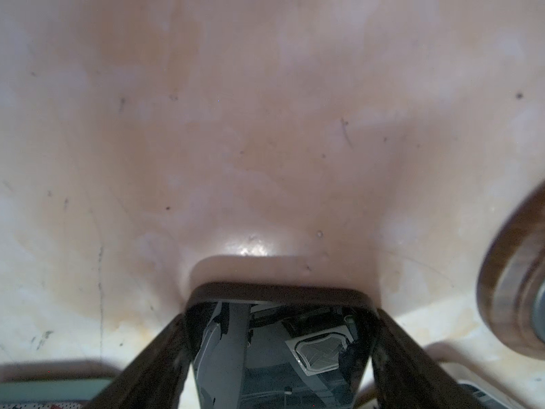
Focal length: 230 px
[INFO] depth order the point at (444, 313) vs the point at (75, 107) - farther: The point at (444, 313)
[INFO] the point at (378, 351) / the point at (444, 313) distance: 0.03 metres
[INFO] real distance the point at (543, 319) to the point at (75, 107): 0.17 metres
